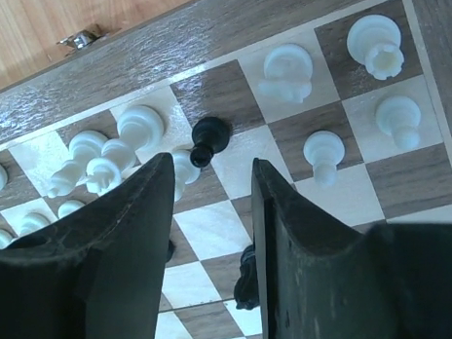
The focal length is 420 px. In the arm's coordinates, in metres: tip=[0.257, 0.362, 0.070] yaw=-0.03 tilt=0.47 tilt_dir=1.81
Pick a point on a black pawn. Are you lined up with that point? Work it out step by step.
Black pawn: at (209, 132)
Spot straight below the gripper: (219, 140)
Error right in the picture: about -0.004 m
Error up in the picture: about 0.001 m
Picture right, in the arm's axes = (cos(yaw), sin(yaw)) = (cos(-0.03), sin(-0.03)) = (1.000, -0.030)
Picture up, in the arm's axes = (-sin(yaw), cos(yaw)) = (0.030, 1.000)
Move = error right * picture right + error up * picture up = -0.004 * (1.000, -0.030) + 0.001 * (0.030, 1.000) = (-0.004, 0.001) m
New position = tip + move = (0.257, 0.362) + (-0.004, 0.001) = (0.253, 0.363) m
Length of the move = sqrt((-0.004)^2 + 0.001^2) = 0.004 m
Lined up (within 0.02 m)? 0.004 < 0.02, so yes
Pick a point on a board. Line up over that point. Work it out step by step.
Board: at (178, 66)
Spot straight below the gripper: (219, 140)
Error right in the picture: about -0.017 m
Error up in the picture: about 0.027 m
Picture right, in the arm's axes = (cos(yaw), sin(yaw)) = (cos(-0.03), sin(-0.03)) = (1.000, -0.030)
Picture up, in the arm's axes = (-sin(yaw), cos(yaw)) = (0.030, 1.000)
Move = error right * picture right + error up * picture up = -0.017 * (1.000, -0.030) + 0.027 * (0.030, 1.000) = (-0.016, 0.028) m
New position = tip + move = (0.257, 0.362) + (-0.016, 0.028) = (0.241, 0.390) m
Length of the move = sqrt((-0.016)^2 + 0.028^2) = 0.032 m
Lined up before the move (within 0.02 m)? 0.032 >= 0.02, so no
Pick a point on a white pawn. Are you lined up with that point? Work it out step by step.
White pawn: at (324, 150)
Spot straight below the gripper: (219, 140)
Error right in the picture: about 0.041 m
Error up in the picture: about -0.003 m
Picture right, in the arm's axes = (cos(yaw), sin(yaw)) = (cos(-0.03), sin(-0.03)) = (1.000, -0.030)
Picture up, in the arm's axes = (-sin(yaw), cos(yaw)) = (0.030, 1.000)
Move = error right * picture right + error up * picture up = 0.041 * (1.000, -0.030) + (-0.003) * (0.030, 1.000) = (0.041, -0.004) m
New position = tip + move = (0.257, 0.362) + (0.041, -0.004) = (0.298, 0.358) m
Length of the move = sqrt(0.041^2 + (-0.004)^2) = 0.041 m
Lined up (within 0.02 m)? 0.041 >= 0.02, so no
